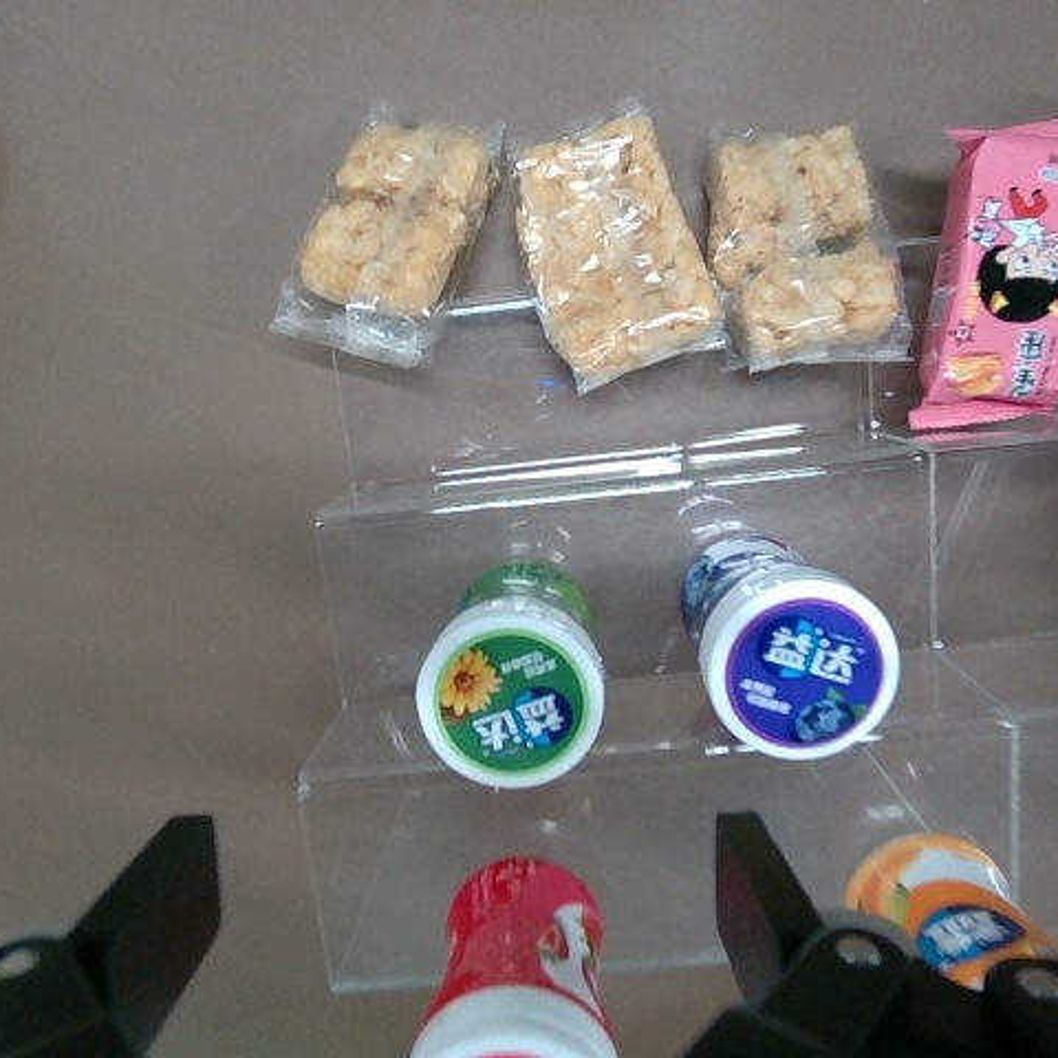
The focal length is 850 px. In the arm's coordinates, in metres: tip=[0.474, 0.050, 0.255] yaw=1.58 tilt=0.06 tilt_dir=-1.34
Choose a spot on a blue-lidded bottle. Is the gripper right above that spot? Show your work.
Blue-lidded bottle: at (794, 657)
Spot straight below the gripper: (514, 667)
Gap right in the picture ≈ 0.081 m
Gap up in the picture ≈ 0.002 m
Picture right, in the arm's axes = (cos(yaw), sin(yaw)) = (cos(1.58), sin(1.58)) = (-0.009, 1.000)
Picture up, in the arm's axes = (-sin(yaw), cos(yaw)) = (-1.000, -0.009)
Move = gap right * picture right + gap up * picture up = 0.081 * (-0.009, 1.000) + 0.002 * (-1.000, -0.009) = (-0.003, 0.081) m
Goal = tip + move = (0.474, 0.050) + (-0.003, 0.081) = (0.471, 0.131) m
Length of the move = sqrt((-0.003)^2 + 0.081^2) = 0.081 m
Lined up (within 0.02 m)? 0.081 >= 0.02, so no
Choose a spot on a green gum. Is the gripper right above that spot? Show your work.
Green gum: at (510, 686)
Spot straight below the gripper: (514, 667)
Gap right in the picture ≈ -0.001 m
Gap up in the picture ≈ -0.006 m
Picture right, in the arm's axes = (cos(yaw), sin(yaw)) = (cos(1.58), sin(1.58)) = (-0.009, 1.000)
Picture up, in the arm's axes = (-sin(yaw), cos(yaw)) = (-1.000, -0.009)
Move = gap right * picture right + gap up * picture up = -0.001 * (-0.009, 1.000) + (-0.006) * (-1.000, -0.009) = (0.006, -0.001) m
Goal = tip + move = (0.474, 0.050) + (0.006, -0.001) = (0.480, 0.049) m
Length of the move = sqrt(0.006^2 + (-0.001)^2) = 0.006 m
Lined up (within 0.02 m)? 0.006 < 0.02, so yes
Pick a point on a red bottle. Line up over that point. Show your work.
Red bottle: at (514, 959)
Spot straight below the gripper: (514, 667)
Gap right in the picture ≈ 0.000 m
Gap up in the picture ≈ -0.074 m
Picture right, in the arm's axes = (cos(yaw), sin(yaw)) = (cos(1.58), sin(1.58)) = (-0.009, 1.000)
Picture up, in the arm's axes = (-sin(yaw), cos(yaw)) = (-1.000, -0.009)
Move = gap right * picture right + gap up * picture up = 0.000 * (-0.009, 1.000) + (-0.074) * (-1.000, -0.009) = (0.074, 0.001) m
Goal = tip + move = (0.474, 0.050) + (0.074, 0.001) = (0.548, 0.051) m
Length of the move = sqrt(0.074^2 + 0.001^2) = 0.074 m
Lined up already (within 0.02 m)? 0.074 >= 0.02, so no
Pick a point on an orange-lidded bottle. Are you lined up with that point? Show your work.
Orange-lidded bottle: at (944, 913)
Spot straight below the gripper: (514, 667)
Gap right in the picture ≈ 0.120 m
Gap up in the picture ≈ -0.067 m
Picture right, in the arm's axes = (cos(yaw), sin(yaw)) = (cos(1.58), sin(1.58)) = (-0.009, 1.000)
Picture up, in the arm's axes = (-sin(yaw), cos(yaw)) = (-1.000, -0.009)
Move = gap right * picture right + gap up * picture up = 0.120 * (-0.009, 1.000) + (-0.067) * (-1.000, -0.009) = (0.066, 0.121) m
Goal = tip + move = (0.474, 0.050) + (0.066, 0.121) = (0.540, 0.171) m
Length of the move = sqrt(0.066^2 + 0.121^2) = 0.138 m
Lined up (within 0.02 m)? 0.138 >= 0.02, so no
